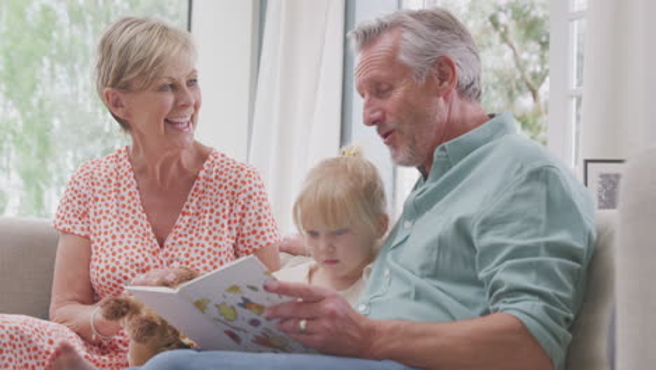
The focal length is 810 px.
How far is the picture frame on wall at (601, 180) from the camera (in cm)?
242.4
